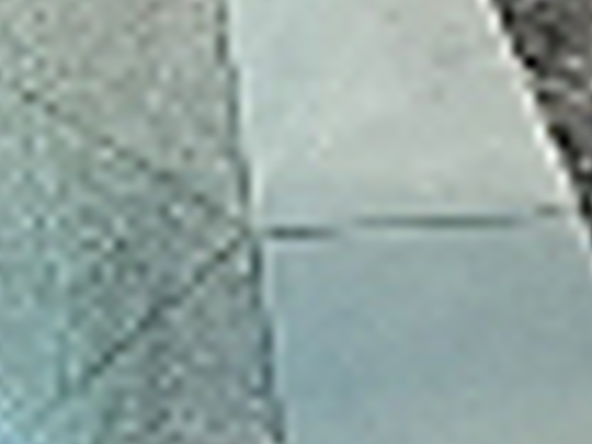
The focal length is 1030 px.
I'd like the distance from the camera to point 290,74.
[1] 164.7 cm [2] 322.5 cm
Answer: [1]
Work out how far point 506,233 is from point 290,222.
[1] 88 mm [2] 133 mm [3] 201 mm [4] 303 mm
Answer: [4]
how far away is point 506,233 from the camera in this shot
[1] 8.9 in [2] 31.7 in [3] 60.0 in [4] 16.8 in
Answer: [3]
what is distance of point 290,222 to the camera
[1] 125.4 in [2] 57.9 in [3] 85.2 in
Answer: [2]
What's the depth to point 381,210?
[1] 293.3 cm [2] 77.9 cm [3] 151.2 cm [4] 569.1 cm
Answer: [3]
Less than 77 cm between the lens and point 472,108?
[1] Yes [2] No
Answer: [2]
